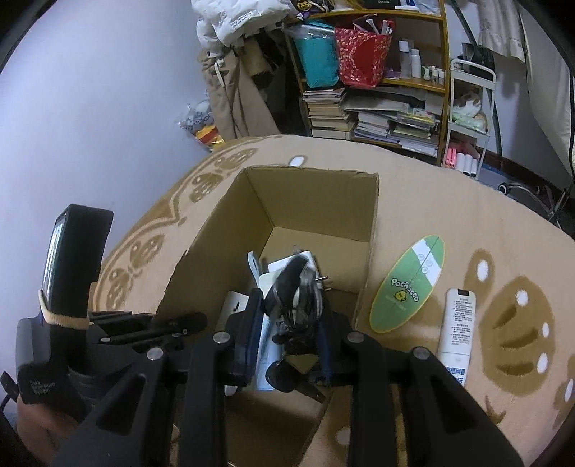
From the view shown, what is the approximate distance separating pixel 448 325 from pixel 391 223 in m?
0.154

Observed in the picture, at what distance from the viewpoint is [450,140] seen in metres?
0.779

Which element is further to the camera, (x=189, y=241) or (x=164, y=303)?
(x=189, y=241)

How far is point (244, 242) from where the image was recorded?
256 mm

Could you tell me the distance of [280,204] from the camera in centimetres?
26.6

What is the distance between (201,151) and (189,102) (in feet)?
1.046

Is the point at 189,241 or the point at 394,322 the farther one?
the point at 189,241

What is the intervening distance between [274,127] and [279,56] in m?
0.427

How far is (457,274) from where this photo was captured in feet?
0.686

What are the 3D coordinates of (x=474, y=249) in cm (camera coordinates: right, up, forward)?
(25.3, -1.5, 21.7)

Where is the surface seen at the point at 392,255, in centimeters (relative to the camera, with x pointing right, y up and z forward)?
(13.0, -2.1, 24.9)

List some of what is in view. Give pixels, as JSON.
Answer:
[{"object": "shelf", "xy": [377, 89]}]

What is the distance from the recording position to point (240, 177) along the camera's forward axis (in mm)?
228

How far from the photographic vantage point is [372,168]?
1.163ft

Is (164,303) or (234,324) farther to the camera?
(164,303)

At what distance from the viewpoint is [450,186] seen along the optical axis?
11.44 inches

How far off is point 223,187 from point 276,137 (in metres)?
0.209

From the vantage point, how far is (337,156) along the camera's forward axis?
0.398 metres
